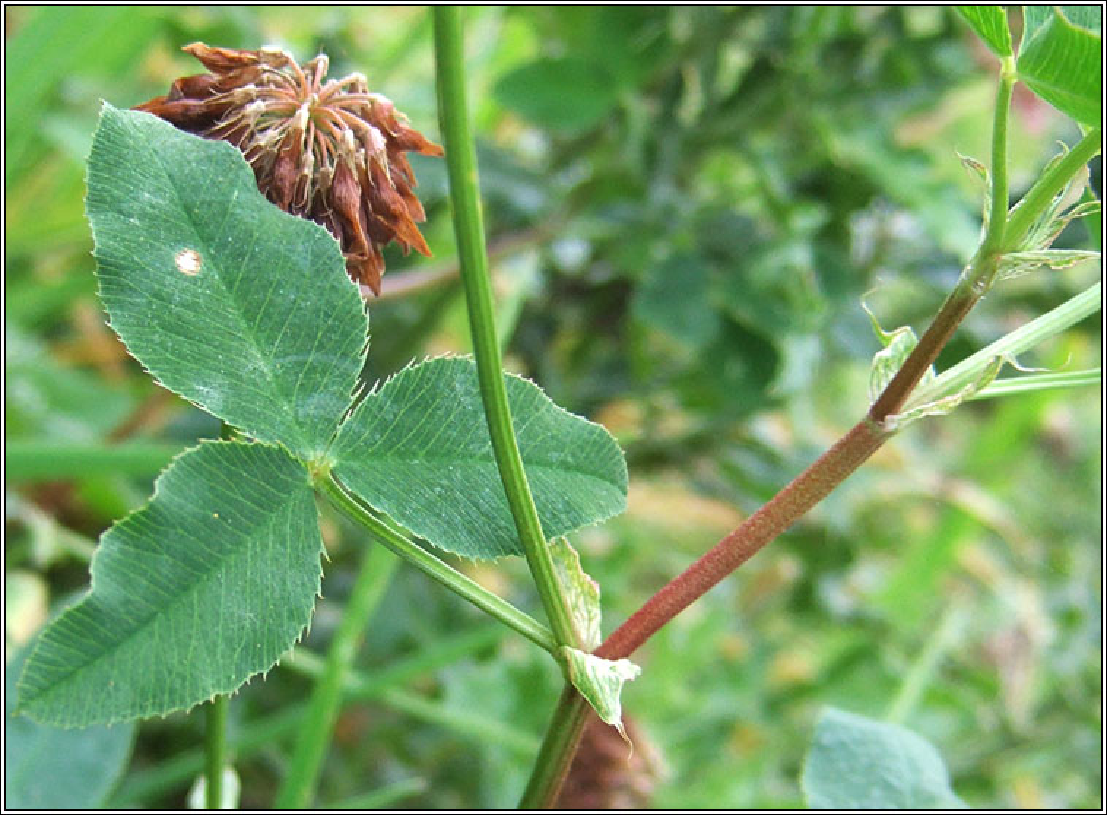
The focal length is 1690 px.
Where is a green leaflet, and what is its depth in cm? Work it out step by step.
Pixel: (222, 284)
Endpoints: (100, 123), (333, 433)
Span in the image = √((333 − 100)² + (433 − 123)²) = 388 px
Real span ≈ 2.4 cm
Distance = focal length × real span / span in the image = 1690 × 2.4 / 388 = 10.5 cm
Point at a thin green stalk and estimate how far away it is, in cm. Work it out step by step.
Pixel: (482, 313)
Endpoints: (434, 10), (561, 641)
Span in the image = √((561 − 434)² + (641 − 10)²) = 644 px
Real span ≈ 3.6 cm
Distance = focal length × real span / span in the image = 1690 × 3.6 / 644 = 9.4 cm
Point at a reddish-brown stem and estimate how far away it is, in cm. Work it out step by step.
Pixel: (806, 479)
Endpoints: (608, 657), (996, 260)
Span in the image = √((996 − 608)² + (657 − 260)²) = 555 px
Real span ≈ 3.5 cm
Distance = focal length × real span / span in the image = 1690 × 3.5 / 555 = 10.7 cm
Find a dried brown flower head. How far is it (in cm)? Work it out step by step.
Pixel: (311, 145)
Endpoints: (183, 48), (428, 250)
Span in the image = √((428 − 183)² + (250 − 48)²) = 318 px
Real span ≈ 2.1 cm
Distance = focal length × real span / span in the image = 1690 × 2.1 / 318 = 11.2 cm
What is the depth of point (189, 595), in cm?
10.4
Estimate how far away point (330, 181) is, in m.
0.111
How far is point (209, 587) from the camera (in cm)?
10.4
